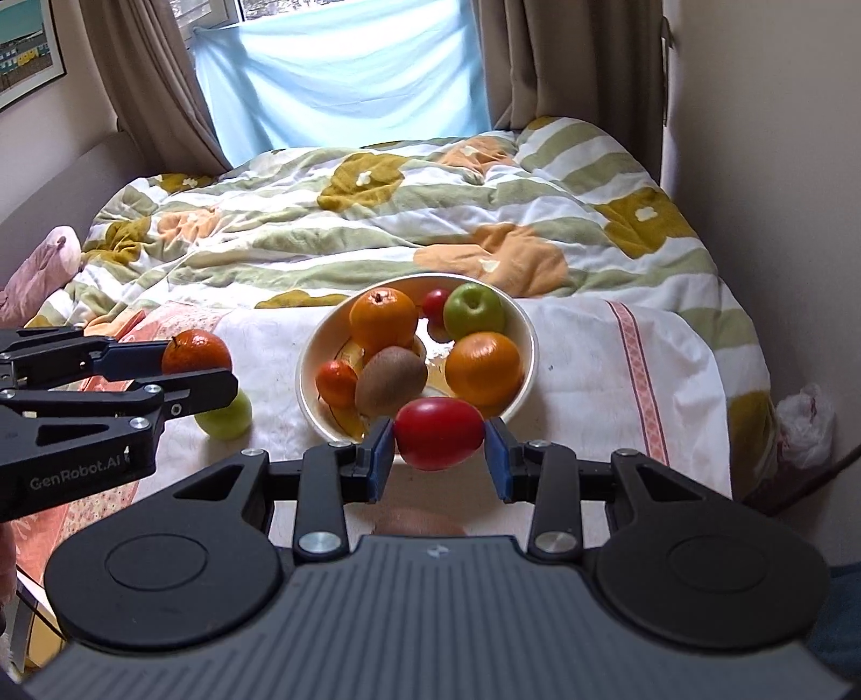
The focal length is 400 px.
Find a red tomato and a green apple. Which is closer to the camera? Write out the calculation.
Red tomato: pixel (437, 431), depth: about 13.4 cm
Green apple: pixel (473, 307), depth: about 33.0 cm
Depths: 13.4 < 33.0
Closer: red tomato
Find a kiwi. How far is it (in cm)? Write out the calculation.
Position in the image: (393, 377)
Endpoints: (356, 406), (419, 358)
Size in the image = sqrt((419 - 356)^2 + (406 - 358)^2) = 79 px
True size: about 6.0 cm
Depth = focal length * true size / size in the image = 400 * 6.0 / 79 = 30.4 cm
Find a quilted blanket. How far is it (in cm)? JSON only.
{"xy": [548, 210], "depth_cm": 77.5}
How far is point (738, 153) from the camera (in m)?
0.70
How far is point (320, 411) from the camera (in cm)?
30.8
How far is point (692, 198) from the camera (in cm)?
98.4
